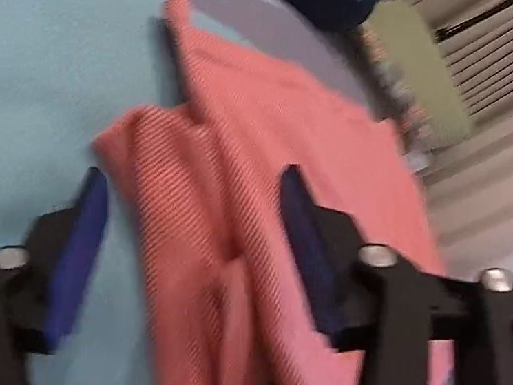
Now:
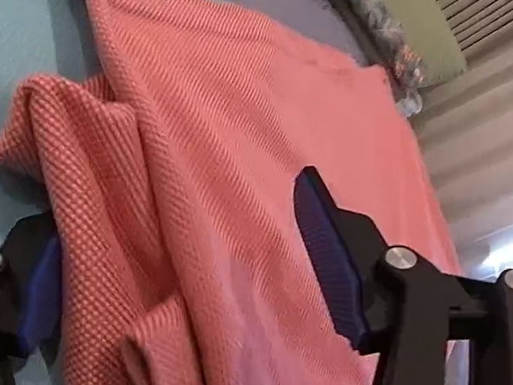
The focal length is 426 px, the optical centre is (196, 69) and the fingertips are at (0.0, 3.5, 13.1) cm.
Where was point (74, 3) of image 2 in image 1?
[165, 48]
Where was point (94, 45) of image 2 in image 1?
[183, 82]
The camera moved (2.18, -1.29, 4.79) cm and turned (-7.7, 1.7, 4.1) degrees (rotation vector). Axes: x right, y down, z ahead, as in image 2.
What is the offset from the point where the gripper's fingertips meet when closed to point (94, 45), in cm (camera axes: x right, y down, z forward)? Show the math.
Same point in image 1: (183, 82)
Lens distortion: small
With the camera's turn undone = (183, 82) rotated by (7.7, -1.7, -4.1) degrees = (169, 26)
Parallax in x = 169 − 94 = 75 px
Pixels from centre = 169 − 196 = -27 px
Depth = (focal length × move right − pixels from centre × move ahead) ÷ parallax = (426 × 2.18 − (-27) × 4.79) ÷ 75 = (928.68 − (-129.33)) ÷ 75 = 1058.01 ÷ 75 = 14.1 cm
Right of the camera = (x − centre x) × depth ÷ focal length = (94 − 196) × 14.1 ÷ 426 = -3.4 cm
Down from the camera = (y − centre y) × depth ÷ focal length = (45 − 69) × 14.1 ÷ 426 = -0.8 cm
From the fingertips = (right, down, depth) − fingertips = (-3.4, -0.8, 14.1) − (0.0, 3.5, 13.1) = (-3.4, -4.3, 1.0) cm
Between the fingers? no
